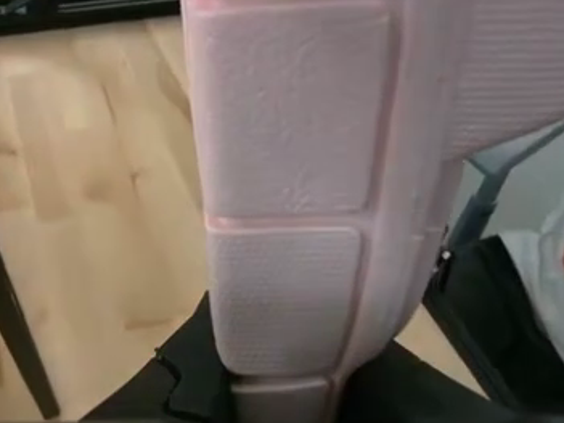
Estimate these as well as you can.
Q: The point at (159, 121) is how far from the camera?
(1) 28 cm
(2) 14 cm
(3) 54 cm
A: 3
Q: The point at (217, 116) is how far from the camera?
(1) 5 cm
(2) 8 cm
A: 1
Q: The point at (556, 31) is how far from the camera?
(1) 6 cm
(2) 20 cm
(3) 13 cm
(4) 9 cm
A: 1
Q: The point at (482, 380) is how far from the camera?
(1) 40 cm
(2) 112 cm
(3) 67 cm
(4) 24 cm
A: 1
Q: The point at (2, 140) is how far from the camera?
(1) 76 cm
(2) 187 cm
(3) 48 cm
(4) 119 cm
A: 3
